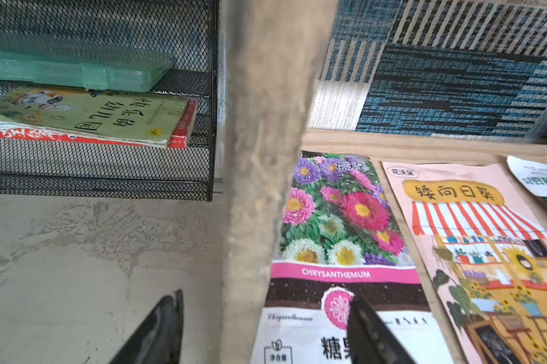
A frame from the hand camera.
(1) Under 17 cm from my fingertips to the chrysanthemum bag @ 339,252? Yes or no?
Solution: Yes.
